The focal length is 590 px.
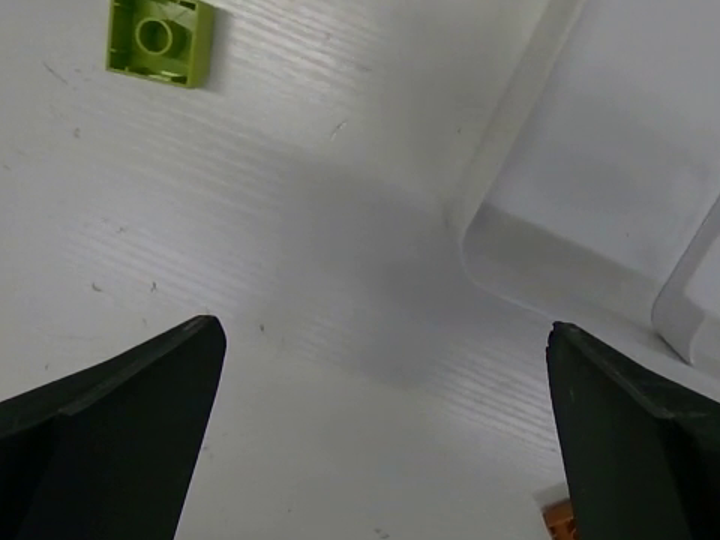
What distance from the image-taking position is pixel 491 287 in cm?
26.6

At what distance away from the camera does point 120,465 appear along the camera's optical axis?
4.00 inches

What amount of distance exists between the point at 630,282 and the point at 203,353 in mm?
202

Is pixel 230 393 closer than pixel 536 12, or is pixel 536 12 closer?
pixel 536 12

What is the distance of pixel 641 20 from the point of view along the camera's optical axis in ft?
0.741

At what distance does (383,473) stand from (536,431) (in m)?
0.080

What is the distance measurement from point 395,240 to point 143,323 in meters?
0.123

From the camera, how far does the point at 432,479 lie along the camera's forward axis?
0.988ft

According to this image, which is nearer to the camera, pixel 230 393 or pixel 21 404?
pixel 21 404

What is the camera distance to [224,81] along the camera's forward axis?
9.59 inches

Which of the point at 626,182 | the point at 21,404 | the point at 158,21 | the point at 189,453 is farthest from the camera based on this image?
the point at 626,182

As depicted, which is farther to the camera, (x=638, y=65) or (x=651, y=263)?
(x=651, y=263)

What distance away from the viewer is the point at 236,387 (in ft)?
0.948

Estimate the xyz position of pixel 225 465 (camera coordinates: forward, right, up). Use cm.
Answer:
(30.3, -6.7, -9.9)

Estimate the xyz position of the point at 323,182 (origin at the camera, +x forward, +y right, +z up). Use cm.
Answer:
(25.5, -1.5, 3.8)

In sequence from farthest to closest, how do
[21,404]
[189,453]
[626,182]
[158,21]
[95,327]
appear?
[95,327] → [626,182] → [158,21] → [189,453] → [21,404]

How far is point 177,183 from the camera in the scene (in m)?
0.258

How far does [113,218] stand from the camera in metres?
0.264

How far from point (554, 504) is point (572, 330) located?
21.4 centimetres

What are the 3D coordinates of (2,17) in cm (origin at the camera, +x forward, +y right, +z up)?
(24.0, -14.1, 10.0)

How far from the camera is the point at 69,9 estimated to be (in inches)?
9.37

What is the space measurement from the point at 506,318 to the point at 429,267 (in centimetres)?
4.4

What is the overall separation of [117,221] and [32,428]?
0.198 meters
